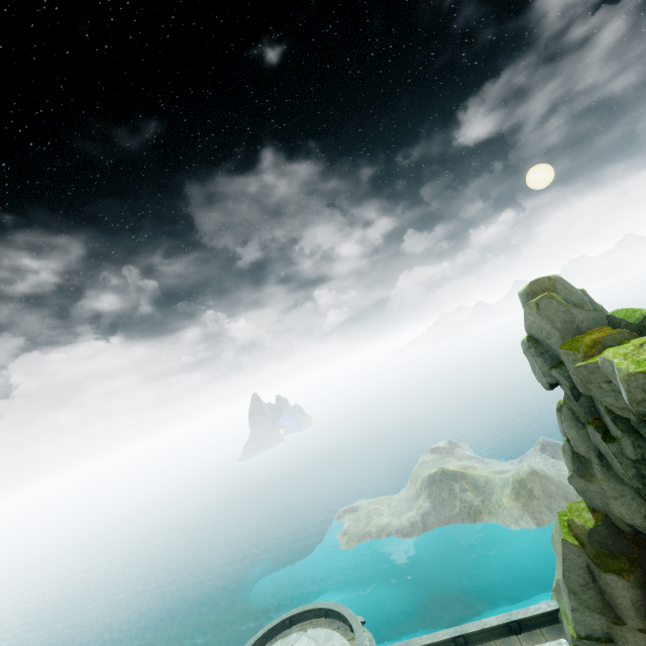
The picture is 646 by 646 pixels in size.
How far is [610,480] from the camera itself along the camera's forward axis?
17109mm

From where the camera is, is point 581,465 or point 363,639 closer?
point 581,465

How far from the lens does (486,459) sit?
6869cm

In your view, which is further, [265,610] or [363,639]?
[265,610]

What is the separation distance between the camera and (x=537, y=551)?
139 ft

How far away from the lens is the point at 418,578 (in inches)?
1930

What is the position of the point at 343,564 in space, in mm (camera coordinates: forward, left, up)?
(56062, -3592, -41959)

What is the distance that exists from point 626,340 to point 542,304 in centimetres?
400

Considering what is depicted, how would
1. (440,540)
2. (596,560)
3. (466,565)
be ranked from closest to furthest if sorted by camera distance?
(596,560) < (466,565) < (440,540)

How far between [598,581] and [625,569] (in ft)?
5.80

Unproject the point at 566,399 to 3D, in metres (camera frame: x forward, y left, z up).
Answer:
(18.11, -13.67, -4.27)

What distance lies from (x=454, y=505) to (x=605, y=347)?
50698mm

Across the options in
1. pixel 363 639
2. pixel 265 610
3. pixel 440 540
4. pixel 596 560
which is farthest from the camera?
pixel 265 610

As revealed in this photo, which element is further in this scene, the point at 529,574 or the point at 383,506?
the point at 383,506

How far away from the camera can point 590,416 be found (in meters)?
17.2

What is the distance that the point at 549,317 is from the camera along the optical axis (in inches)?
685

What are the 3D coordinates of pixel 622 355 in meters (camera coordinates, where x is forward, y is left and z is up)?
(11.92, -11.05, -1.21)

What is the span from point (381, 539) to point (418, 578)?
917cm

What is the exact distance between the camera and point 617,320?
1578 centimetres

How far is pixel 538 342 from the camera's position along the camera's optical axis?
18.5 m

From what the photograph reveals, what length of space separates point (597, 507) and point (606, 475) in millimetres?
3833

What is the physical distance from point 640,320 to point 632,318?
341 mm

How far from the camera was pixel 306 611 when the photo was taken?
98.2 feet
